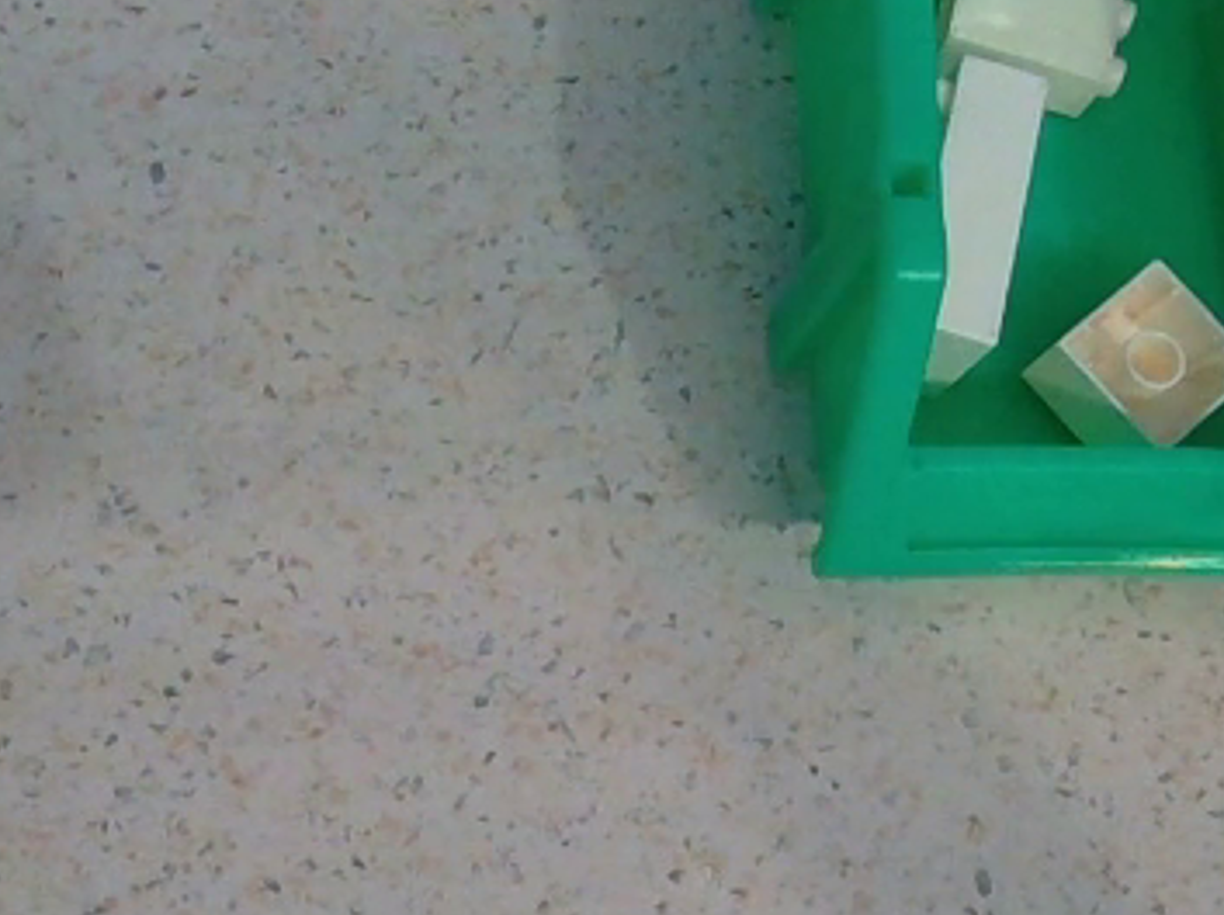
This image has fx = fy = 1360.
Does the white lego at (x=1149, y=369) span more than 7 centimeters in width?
no
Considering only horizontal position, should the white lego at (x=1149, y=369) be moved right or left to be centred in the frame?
left
